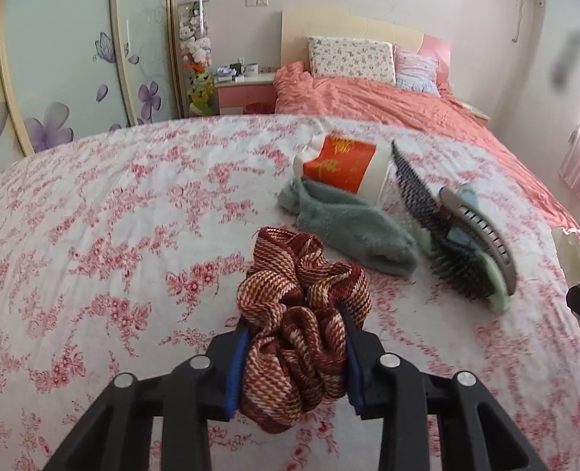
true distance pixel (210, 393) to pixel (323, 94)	58.8 in
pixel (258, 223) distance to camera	8.1 in
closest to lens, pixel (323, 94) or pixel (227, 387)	Pixel (227, 387)
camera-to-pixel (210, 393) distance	2.5 in
